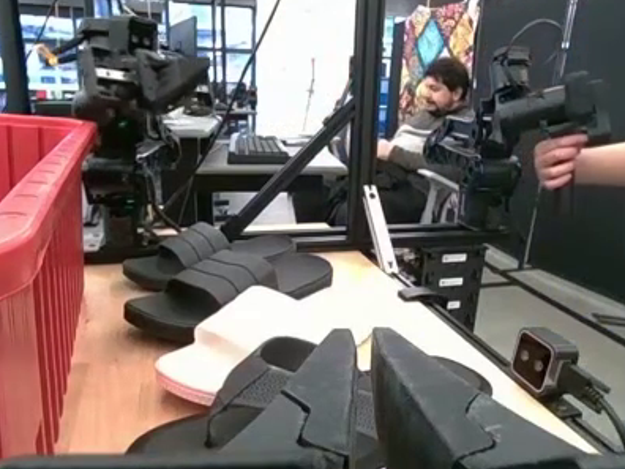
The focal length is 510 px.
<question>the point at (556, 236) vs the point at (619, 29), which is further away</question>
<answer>the point at (556, 236)</answer>
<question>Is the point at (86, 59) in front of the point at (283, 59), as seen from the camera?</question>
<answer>Yes.</answer>
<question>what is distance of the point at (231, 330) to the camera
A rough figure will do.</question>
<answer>The camera is 0.4 m from the point at (231, 330).</answer>
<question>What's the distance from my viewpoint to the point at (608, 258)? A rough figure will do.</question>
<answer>Estimated at 2.8 m.</answer>
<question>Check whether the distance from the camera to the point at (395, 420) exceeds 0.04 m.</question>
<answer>Yes.</answer>
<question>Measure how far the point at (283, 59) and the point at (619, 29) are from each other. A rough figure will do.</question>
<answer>Roughly 2.7 m.</answer>
